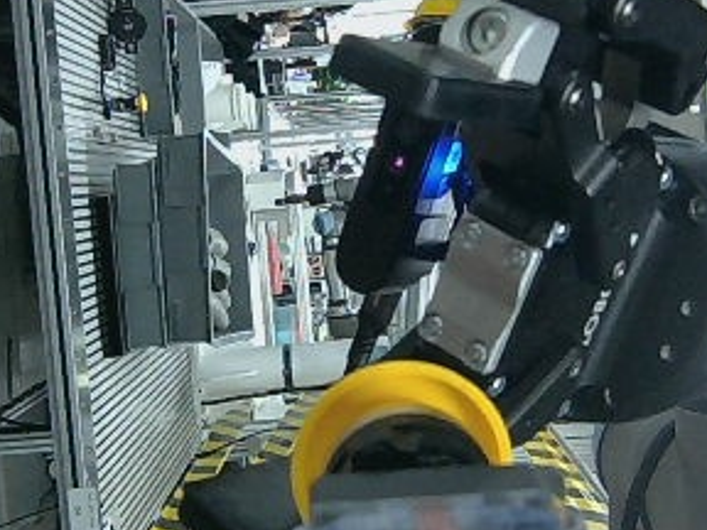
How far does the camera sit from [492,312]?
22.6cm

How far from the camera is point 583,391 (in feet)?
0.87

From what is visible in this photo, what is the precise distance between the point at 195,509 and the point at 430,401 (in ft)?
0.25

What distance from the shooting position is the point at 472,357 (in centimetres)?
23.0

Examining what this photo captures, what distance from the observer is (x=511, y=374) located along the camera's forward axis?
0.779 ft

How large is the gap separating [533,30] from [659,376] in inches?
3.70

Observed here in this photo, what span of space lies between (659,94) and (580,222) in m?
0.03

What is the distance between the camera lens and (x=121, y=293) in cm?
211.6

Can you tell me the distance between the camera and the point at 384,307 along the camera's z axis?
308 mm

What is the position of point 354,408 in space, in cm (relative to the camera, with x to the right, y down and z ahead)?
(0.0, 2.2, 17.5)

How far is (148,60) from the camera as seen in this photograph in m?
2.37

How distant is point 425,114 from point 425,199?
44 millimetres

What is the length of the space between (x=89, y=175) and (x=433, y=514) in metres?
1.93

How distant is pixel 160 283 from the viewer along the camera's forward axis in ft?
6.93

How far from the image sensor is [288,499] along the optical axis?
223 mm

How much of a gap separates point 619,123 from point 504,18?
3.7 centimetres

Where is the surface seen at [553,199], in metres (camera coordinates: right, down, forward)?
(0.041, -0.013, 0.232)

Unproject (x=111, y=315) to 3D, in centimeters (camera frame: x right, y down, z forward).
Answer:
(-44.7, 9.3, 210.3)
